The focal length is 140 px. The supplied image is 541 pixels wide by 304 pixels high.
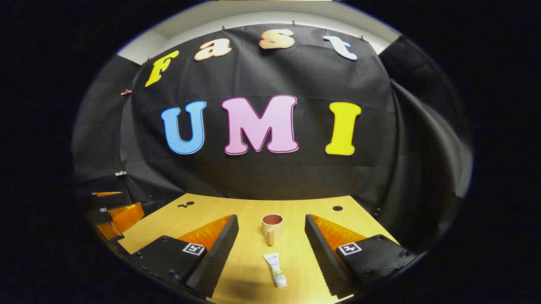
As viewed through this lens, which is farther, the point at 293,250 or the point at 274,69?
the point at 274,69

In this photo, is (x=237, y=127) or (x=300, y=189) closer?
(x=237, y=127)

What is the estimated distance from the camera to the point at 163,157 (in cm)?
69.4

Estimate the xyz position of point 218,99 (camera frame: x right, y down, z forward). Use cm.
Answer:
(-25.7, -31.8, 58.2)

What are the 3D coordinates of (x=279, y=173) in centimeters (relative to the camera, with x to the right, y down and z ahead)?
(4.3, 10.2, 69.0)

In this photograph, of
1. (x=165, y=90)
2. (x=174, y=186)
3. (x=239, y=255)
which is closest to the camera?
(x=239, y=255)

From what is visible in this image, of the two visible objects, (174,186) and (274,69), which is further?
(174,186)

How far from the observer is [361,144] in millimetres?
606

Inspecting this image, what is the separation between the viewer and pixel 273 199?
29.82 inches

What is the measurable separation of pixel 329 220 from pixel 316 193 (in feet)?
0.755

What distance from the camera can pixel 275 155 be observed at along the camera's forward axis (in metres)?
0.655

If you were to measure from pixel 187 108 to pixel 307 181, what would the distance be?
785 mm

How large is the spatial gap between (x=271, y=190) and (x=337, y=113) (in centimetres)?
58.1

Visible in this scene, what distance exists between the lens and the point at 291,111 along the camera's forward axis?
59.5 cm

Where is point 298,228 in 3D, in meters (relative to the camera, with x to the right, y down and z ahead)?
(0.114, 0.341, 0.479)

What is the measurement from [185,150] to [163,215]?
17.86 inches

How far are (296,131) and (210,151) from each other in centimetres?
45.3

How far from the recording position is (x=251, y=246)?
0.383 meters

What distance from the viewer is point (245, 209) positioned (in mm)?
662

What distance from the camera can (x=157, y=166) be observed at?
0.711 metres

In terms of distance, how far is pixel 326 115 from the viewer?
0.588 metres

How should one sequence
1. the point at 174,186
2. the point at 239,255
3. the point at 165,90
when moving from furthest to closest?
the point at 174,186 → the point at 165,90 → the point at 239,255

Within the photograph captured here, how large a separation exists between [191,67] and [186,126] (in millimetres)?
420
